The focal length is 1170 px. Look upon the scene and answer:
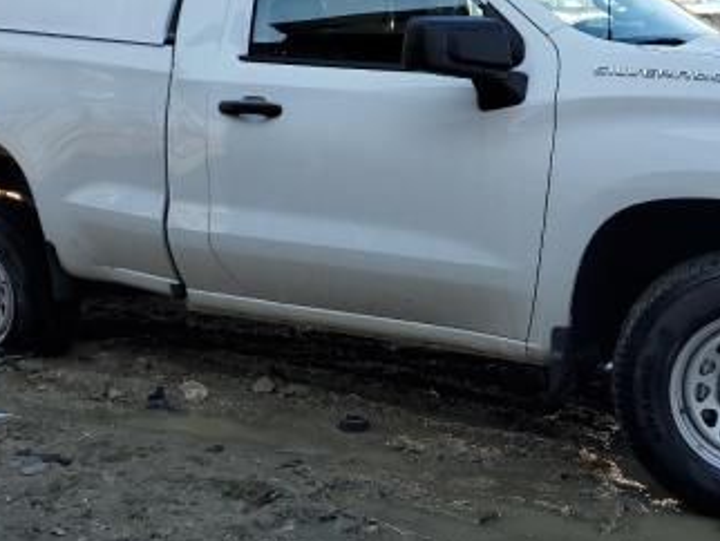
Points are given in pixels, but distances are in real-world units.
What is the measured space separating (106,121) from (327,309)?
3.96 ft

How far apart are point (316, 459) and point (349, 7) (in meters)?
1.70

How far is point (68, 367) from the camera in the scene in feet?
18.2

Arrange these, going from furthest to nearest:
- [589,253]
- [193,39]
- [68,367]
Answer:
[68,367] > [193,39] > [589,253]

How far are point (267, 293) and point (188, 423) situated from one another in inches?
26.0

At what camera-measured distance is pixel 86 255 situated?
16.7 feet

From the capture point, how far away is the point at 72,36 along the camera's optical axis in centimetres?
492

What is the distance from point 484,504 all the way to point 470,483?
175mm

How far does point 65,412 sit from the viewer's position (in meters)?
4.97

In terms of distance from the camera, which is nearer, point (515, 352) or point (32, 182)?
point (515, 352)

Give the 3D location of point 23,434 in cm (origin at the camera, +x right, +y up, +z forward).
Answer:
(-130, -63, 468)

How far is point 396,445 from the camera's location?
458cm

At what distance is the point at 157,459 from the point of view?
4453 millimetres

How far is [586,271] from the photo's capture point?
3.90 metres

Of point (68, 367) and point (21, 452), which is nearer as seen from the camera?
point (21, 452)

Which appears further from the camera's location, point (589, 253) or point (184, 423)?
point (184, 423)

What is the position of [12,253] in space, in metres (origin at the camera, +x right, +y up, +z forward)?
(-1.57, 0.08, 5.41)

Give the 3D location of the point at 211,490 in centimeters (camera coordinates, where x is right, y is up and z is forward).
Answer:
(-51, -76, 415)

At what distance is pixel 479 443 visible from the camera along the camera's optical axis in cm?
460

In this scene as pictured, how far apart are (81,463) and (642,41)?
2.54 meters

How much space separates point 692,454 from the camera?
3.81 m

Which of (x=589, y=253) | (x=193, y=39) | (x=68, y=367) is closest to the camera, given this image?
(x=589, y=253)

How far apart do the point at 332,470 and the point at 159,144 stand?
4.75 ft
